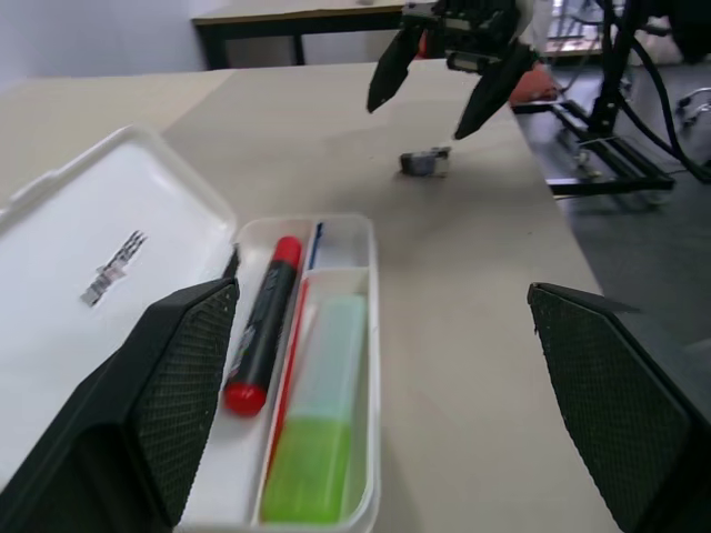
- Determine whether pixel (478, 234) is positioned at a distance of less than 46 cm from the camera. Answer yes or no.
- Yes.
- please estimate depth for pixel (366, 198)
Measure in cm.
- 32.6 cm from the camera.
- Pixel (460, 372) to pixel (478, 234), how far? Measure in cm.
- I get 11.4 cm.
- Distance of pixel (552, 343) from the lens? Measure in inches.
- Close to 3.7 in.
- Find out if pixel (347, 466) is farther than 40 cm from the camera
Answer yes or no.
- No.
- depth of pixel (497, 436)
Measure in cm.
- The camera is 16.2 cm from pixel (497, 436).
